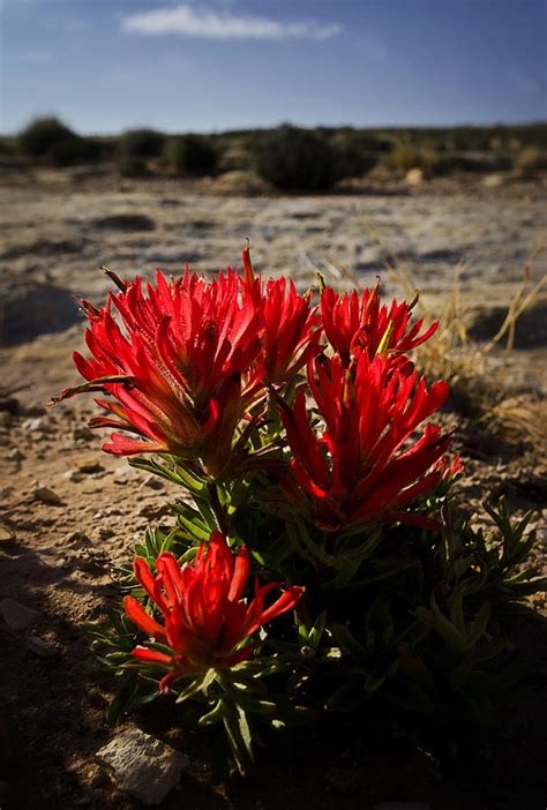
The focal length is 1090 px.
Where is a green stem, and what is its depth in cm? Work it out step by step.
Location: (218, 509)
Edge pixels: (209, 484), (226, 535)
Apparent size = sqrt((226 - 209)^2 + (535 - 484)^2) = 54 px
Actual size ≈ 2.0 cm
Distance = focal length * actual size / apparent size = 1090 * 2.0 / 54 = 40.4 cm
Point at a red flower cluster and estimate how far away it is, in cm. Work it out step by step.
Location: (255, 350)
Edge pixels: (89, 329), (446, 436)
Apparent size = sqrt((446 - 89)^2 + (436 - 329)^2) = 373 px
Actual size ≈ 12.3 cm
Distance = focal length * actual size / apparent size = 1090 * 12.3 / 373 = 35.9 cm
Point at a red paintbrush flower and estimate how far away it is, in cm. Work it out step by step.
Location: (173, 366)
Edge pixels: (155, 451), (192, 274)
Apparent size = sqrt((192 - 155)^2 + (451 - 274)^2) = 181 px
Actual size ≈ 6.0 cm
Distance = focal length * actual size / apparent size = 1090 * 6.0 / 181 = 36.1 cm
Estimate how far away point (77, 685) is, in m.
0.441
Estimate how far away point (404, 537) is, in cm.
45.1
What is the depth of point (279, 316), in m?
0.381
